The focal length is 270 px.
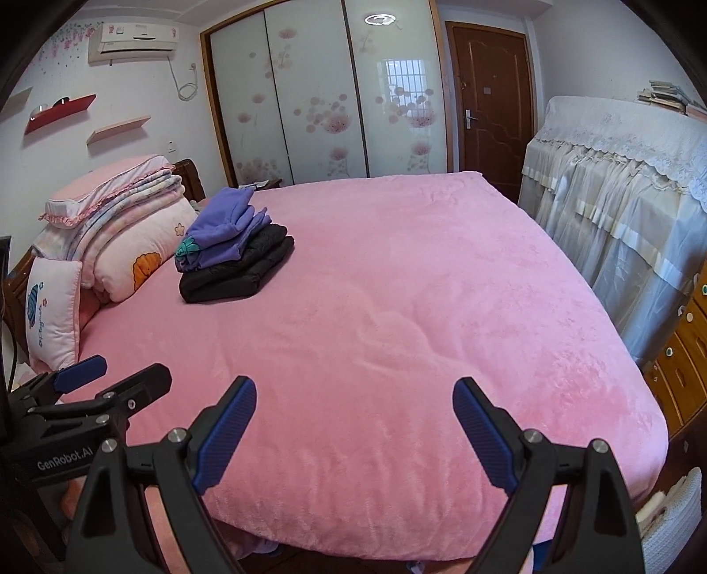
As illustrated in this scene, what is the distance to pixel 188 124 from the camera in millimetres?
1554

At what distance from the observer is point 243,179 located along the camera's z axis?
229.7 centimetres

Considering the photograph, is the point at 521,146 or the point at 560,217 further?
the point at 521,146

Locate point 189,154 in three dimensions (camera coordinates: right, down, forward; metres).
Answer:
(-1.352, -1.222, 1.663)

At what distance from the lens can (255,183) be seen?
6.932ft

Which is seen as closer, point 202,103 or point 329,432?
point 329,432

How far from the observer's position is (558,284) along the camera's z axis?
0.501 meters

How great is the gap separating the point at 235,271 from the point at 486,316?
22.36 inches

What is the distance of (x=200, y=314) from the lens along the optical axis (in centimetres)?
59.9

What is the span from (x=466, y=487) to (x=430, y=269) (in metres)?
0.481

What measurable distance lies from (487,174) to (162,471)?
3138 millimetres

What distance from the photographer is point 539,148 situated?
4.150ft

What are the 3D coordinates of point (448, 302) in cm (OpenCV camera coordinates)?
(18.8, -0.1, 51.5)

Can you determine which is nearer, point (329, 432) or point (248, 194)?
point (329, 432)

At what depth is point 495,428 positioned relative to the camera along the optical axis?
0.239 feet

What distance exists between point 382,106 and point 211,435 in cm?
233.8

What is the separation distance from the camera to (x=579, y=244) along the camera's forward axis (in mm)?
960

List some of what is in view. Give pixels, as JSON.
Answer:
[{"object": "air conditioner", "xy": [132, 41]}, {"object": "pillows", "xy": [120, 247]}]
